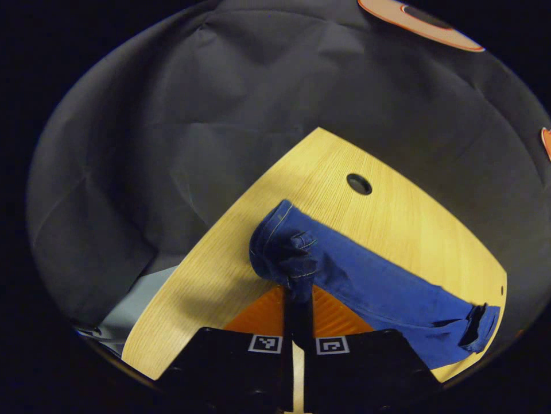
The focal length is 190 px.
Q: Compare the depth of the worktop located at <420, 230> and the jeans located at <368, 281>; which is closer to the camera?
A: The jeans
Q: Camera distance of point <312, 121>?
A: About 435mm
Q: Would point <195, 276> be more than 90mm from the camera in this shot? (yes/no)
A: Yes
